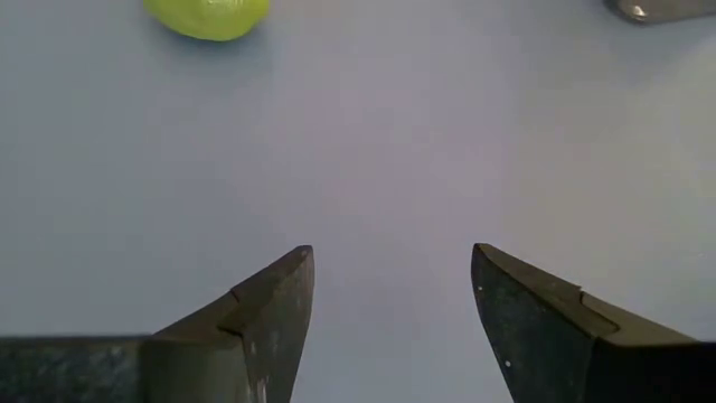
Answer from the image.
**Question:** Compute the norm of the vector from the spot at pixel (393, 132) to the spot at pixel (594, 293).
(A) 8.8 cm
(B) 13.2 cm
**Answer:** (B) 13.2 cm

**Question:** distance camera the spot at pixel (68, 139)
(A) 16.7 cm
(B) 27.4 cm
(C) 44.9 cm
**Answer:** (A) 16.7 cm

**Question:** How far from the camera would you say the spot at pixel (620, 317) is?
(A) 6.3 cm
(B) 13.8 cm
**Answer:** (A) 6.3 cm

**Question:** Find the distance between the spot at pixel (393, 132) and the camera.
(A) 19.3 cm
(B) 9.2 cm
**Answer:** (A) 19.3 cm

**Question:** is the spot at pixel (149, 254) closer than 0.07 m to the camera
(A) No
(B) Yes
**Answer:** (A) No

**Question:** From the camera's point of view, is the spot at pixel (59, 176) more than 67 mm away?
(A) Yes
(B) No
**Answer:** (A) Yes

